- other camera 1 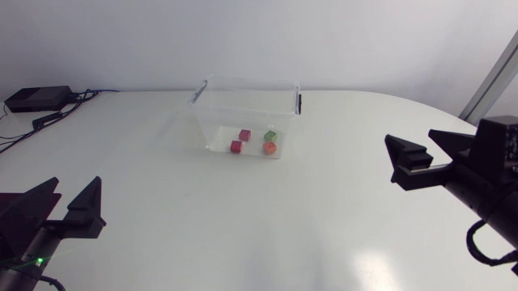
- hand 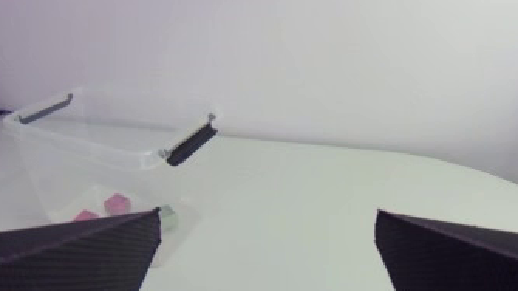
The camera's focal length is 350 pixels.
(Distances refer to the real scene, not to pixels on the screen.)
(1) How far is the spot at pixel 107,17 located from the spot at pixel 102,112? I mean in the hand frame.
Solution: ~29.8 centimeters
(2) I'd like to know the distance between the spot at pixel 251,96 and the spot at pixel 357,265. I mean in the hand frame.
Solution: ~44.6 centimeters
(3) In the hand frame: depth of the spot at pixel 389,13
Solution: ~63.3 centimeters
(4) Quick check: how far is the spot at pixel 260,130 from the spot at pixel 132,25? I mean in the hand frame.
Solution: ~38.1 centimeters
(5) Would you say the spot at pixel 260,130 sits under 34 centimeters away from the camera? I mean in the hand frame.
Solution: no
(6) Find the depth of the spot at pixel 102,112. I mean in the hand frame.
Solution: ~56.6 centimeters
